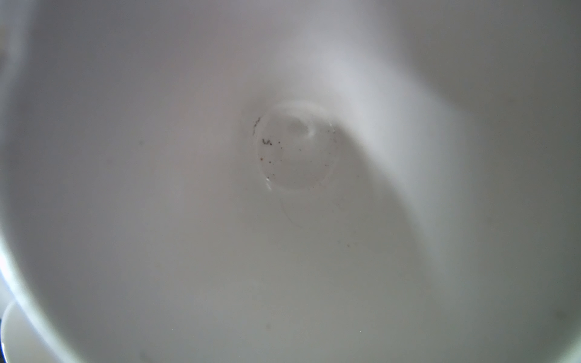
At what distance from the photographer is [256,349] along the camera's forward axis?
0.061 meters

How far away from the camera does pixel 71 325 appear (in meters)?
0.051

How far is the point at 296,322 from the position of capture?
73 mm

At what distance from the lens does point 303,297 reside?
79 millimetres

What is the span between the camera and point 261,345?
2.46 inches

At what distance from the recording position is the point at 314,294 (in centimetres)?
7.9
